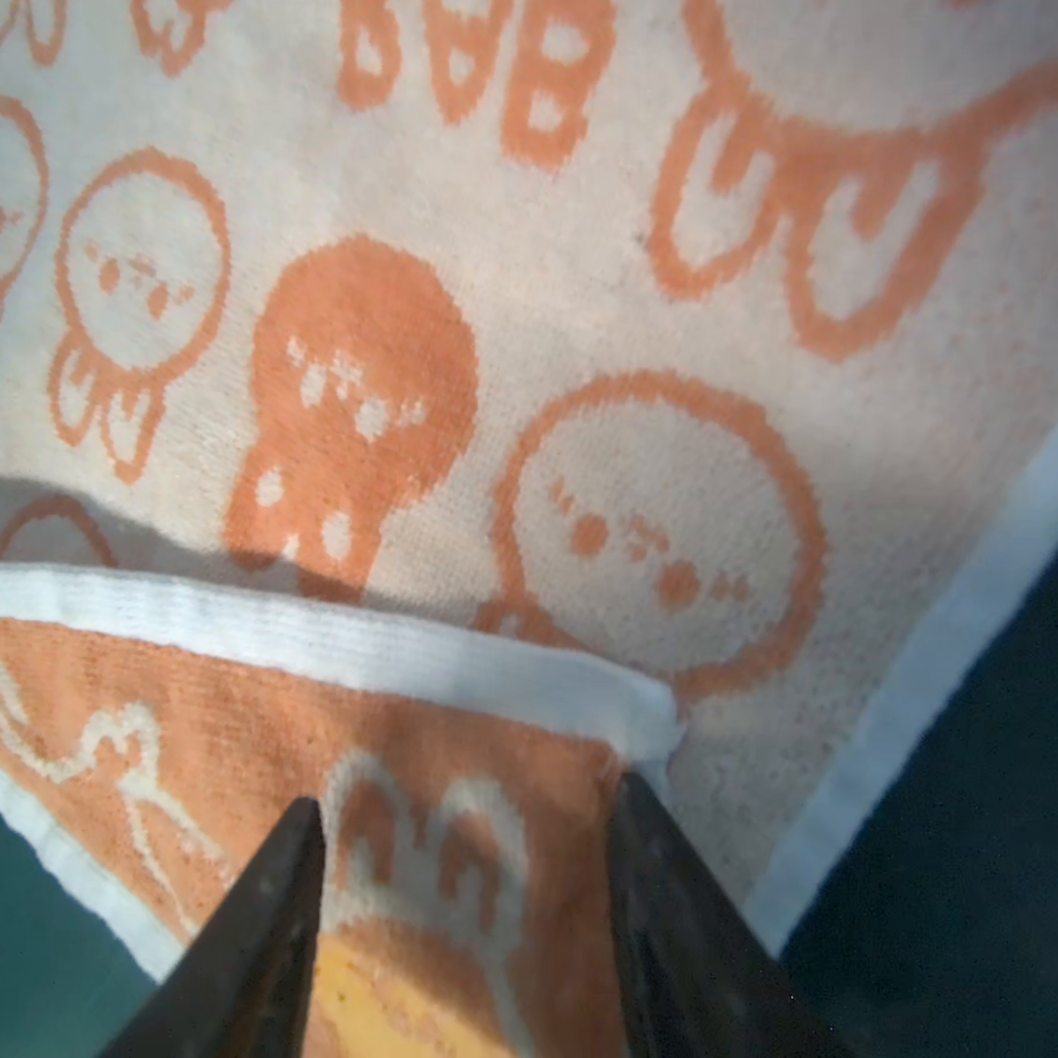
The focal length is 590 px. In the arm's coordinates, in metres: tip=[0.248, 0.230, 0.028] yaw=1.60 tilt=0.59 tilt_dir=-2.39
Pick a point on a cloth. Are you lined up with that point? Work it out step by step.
Cloth: pixel (487, 394)
Going straight down, the gripper lands at: (469, 793)
Error right in the picture: about 0.005 m
Error up in the picture: about 0.065 m
Picture right, in the arm's axes = (cos(yaw), sin(yaw)) = (cos(1.60), sin(1.60)) = (-0.029, 1.000)
Picture up, in the arm's axes = (-sin(yaw), cos(yaw)) = (-1.000, -0.029)
Move = error right * picture right + error up * picture up = 0.005 * (-0.029, 1.000) + 0.065 * (-1.000, -0.029) = (-0.065, 0.003) m
Goal = tip + move = (0.248, 0.230) + (-0.065, 0.003) = (0.183, 0.233) m
Distance to move = sqrt((-0.065)^2 + 0.003^2) = 0.065 m
Lined up (within 0.02 m)? 0.065 >= 0.02, so no
